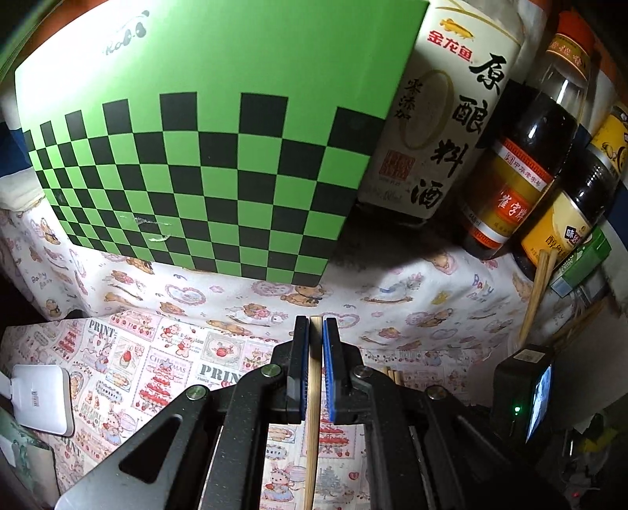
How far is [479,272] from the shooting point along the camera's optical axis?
166 millimetres

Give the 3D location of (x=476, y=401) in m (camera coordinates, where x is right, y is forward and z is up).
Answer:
(0.221, 0.228, -0.189)

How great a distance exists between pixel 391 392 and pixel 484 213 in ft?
0.53

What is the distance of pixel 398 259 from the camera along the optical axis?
156mm

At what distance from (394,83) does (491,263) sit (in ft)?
0.67

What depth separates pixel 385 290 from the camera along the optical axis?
16.9 cm

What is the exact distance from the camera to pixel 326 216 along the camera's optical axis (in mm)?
88

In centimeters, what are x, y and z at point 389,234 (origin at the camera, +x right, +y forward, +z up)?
(5.3, 16.2, 1.9)

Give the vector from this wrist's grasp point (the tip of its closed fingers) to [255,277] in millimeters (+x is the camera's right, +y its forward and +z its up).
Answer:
(-29, -8, 27)

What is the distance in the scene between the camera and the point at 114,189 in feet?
0.24

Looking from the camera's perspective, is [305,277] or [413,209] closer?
[305,277]

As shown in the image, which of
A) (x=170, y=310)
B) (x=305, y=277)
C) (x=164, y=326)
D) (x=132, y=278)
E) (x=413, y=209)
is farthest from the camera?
(x=164, y=326)

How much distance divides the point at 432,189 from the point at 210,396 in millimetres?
156

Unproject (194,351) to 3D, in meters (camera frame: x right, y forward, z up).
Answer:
(-0.125, 0.219, -0.094)

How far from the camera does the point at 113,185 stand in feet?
0.24

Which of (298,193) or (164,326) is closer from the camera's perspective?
(298,193)

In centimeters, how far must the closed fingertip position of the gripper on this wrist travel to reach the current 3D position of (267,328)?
11.0

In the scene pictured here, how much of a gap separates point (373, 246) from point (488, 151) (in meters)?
0.12

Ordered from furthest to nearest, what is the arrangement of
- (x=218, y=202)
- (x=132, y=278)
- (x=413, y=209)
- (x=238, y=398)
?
(x=132, y=278) > (x=413, y=209) > (x=218, y=202) > (x=238, y=398)

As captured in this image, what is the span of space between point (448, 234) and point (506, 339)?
0.17 meters

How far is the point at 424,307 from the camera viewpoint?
0.597ft

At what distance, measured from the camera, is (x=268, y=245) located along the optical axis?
10.2 cm

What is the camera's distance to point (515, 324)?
226 mm

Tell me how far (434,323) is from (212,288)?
207 mm

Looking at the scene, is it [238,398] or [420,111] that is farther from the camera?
[420,111]

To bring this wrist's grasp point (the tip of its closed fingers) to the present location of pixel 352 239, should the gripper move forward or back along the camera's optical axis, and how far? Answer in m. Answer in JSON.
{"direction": "forward", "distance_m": 0.024}

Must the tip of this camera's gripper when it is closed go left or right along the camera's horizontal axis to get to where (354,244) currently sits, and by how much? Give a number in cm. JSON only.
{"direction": "right", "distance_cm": 2.7}
